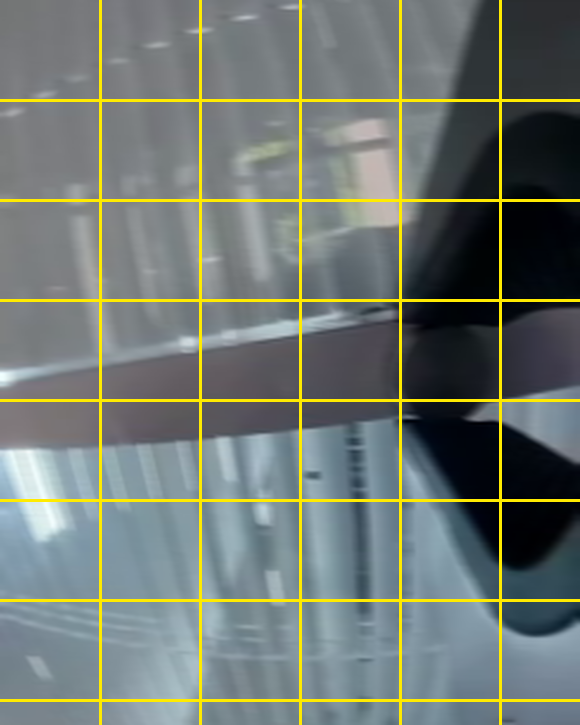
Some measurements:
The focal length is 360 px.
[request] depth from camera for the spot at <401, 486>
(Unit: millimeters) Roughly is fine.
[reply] 163
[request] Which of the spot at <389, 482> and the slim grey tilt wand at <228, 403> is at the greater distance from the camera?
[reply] spot at <389, 482>
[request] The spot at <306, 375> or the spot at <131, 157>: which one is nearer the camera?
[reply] spot at <306, 375>
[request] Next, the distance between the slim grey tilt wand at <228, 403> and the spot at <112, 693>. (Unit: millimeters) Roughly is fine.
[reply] 288
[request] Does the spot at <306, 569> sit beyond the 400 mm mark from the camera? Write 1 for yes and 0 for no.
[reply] 0
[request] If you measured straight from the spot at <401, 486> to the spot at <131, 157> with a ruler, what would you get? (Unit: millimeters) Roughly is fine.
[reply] 193
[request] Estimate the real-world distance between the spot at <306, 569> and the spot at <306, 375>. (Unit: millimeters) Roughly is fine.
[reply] 122
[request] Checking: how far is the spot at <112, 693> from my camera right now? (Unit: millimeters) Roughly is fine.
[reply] 199
